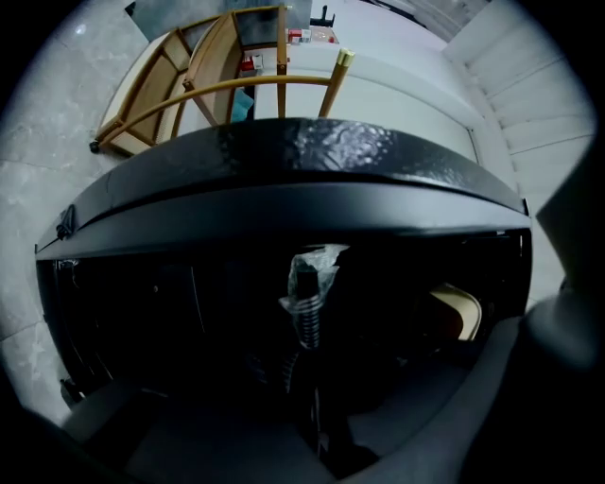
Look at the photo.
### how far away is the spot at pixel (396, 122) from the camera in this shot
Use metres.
Approx. 0.683 m.

